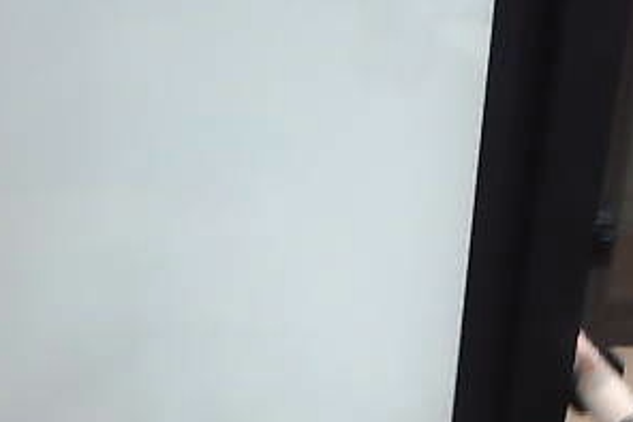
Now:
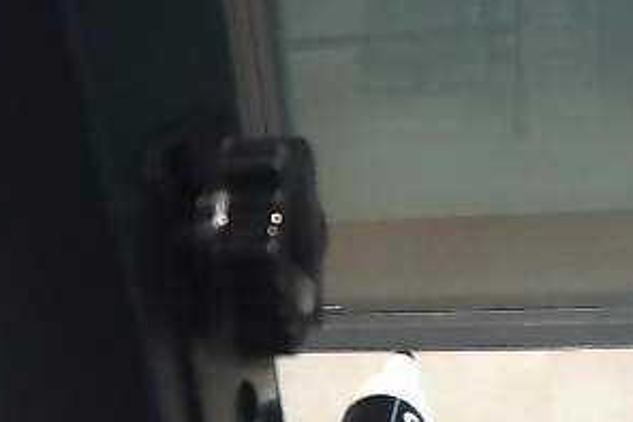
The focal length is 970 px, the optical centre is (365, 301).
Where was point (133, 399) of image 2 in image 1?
[582, 275]
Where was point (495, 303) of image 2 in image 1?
hidden
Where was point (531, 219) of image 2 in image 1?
hidden
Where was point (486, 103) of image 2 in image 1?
hidden
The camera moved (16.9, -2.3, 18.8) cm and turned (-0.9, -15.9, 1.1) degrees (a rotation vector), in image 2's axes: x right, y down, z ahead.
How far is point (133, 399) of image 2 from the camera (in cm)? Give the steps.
Same point in image 1: (582, 275)
Lens distortion: small
Without the rotation = (582, 275) rotated by (0.9, 15.9, -1.1) degrees = (891, 249)
Parallax in x = 891 - 133 = 758 px
Pixels from centre = 891 - 365 = 526 px
Depth = (focal length * move right - pixels from centre * move ahead) / parallax = (970 * 16.9 - 526 * 18.8) / 758 = (16393 - 9888.8) / 758 = 6504.2 / 758 = 8.6 cm
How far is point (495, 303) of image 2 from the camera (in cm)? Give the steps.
Same point in image 1: hidden, so can't triangulate
Depth by eye ~ 186.7 cm
